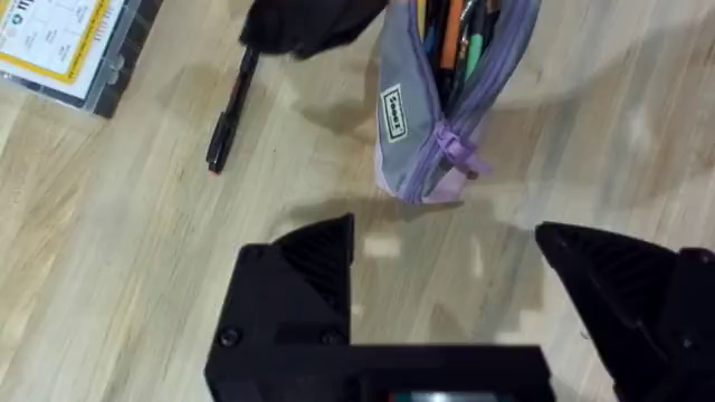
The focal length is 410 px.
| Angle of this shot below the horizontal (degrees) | 83 |
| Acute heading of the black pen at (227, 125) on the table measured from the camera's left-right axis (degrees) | 73 |
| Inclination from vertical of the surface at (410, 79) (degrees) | 34 |
